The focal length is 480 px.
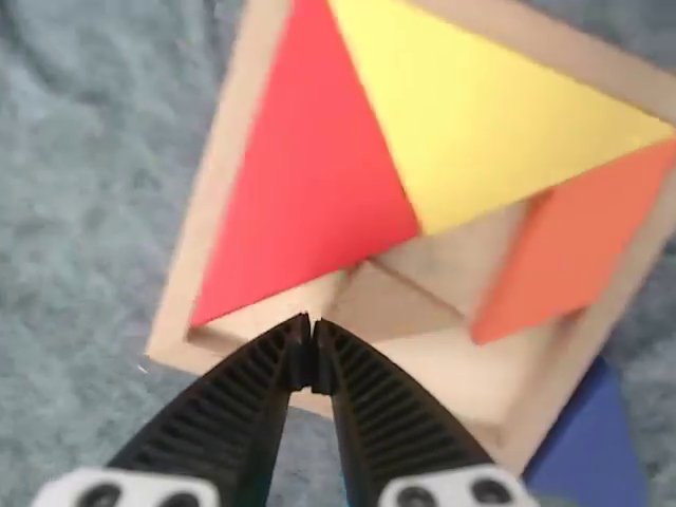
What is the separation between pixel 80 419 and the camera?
0.15 metres

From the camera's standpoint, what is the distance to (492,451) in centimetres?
15.3

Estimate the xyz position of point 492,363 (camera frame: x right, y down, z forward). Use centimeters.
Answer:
(4.8, 3.5, 14.5)

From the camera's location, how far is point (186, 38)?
120mm

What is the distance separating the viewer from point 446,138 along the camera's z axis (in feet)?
0.39

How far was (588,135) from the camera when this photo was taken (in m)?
0.12

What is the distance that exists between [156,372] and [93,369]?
0.064 ft

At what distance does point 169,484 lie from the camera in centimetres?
7.3

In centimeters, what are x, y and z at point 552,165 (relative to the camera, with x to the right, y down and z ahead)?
(5.6, -2.1, 12.2)

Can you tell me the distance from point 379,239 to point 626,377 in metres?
0.09

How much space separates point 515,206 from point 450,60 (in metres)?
0.04

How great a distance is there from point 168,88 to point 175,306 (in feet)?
0.19

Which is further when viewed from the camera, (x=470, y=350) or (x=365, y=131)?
(x=470, y=350)

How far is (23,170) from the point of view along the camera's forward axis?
5.11 inches

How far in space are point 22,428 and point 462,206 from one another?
0.15m

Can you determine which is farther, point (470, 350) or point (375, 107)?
point (470, 350)

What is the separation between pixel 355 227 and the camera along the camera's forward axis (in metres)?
0.13

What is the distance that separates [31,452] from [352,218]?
13.4 centimetres

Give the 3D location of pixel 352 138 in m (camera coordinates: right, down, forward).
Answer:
(0.005, -0.027, 0.119)

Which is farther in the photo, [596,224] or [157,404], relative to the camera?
[157,404]

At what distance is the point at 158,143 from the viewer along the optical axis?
0.418ft
